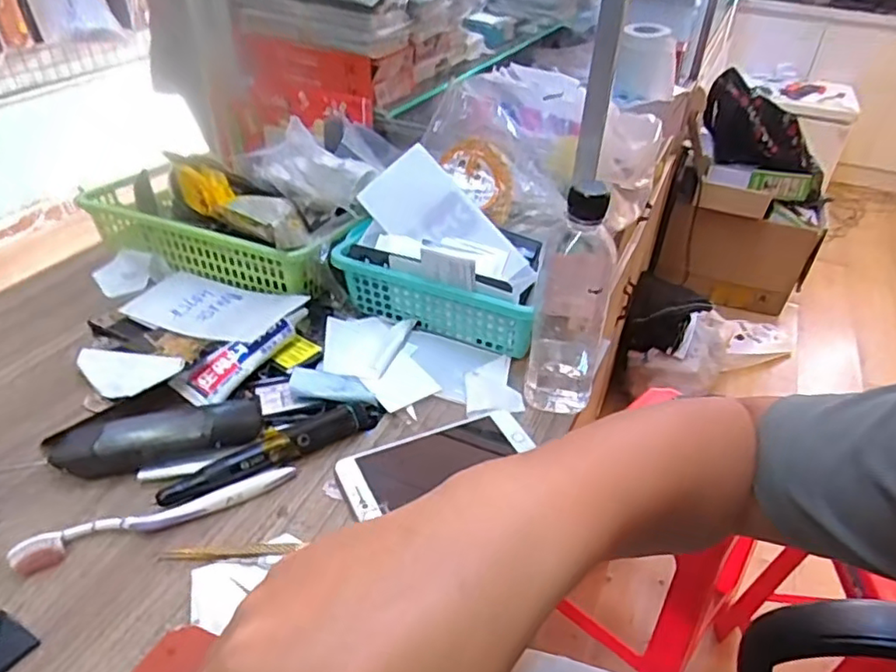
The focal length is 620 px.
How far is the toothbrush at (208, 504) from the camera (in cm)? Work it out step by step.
Edge pixels: (7, 563), (294, 469)
True size across the view ≈ 21.1 cm
Size in pixels = √((294 - 7)² + (563 - 469)²) = 302 px
Distance = focal length · true size / size in pixels = 620 · 21.1 / 302 = 43.3 cm
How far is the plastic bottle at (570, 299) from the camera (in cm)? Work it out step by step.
Edge pixels: (592, 182), (556, 413)
True size across the view ≈ 19.5 cm
Size in pixels = √((592 - 556)² + (413 - 182)²) = 234 px
Distance = focal length · true size / size in pixels = 620 · 19.5 / 234 = 51.7 cm
